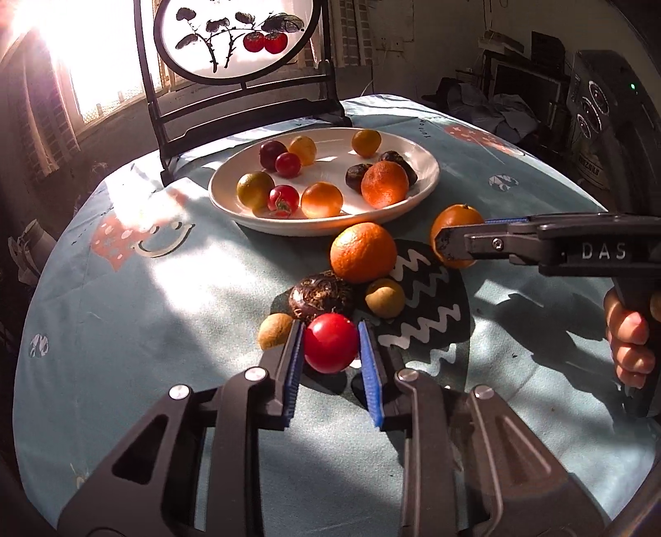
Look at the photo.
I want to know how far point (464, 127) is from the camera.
It's 0.419 meters away.
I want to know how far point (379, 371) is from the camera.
It's 0.084 meters away.
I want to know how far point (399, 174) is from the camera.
It's 0.205 meters away.
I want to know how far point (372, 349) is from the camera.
It's 0.098 meters away.
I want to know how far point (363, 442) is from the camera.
It's 0.109 meters away.
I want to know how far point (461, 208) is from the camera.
It's 0.135 meters away.
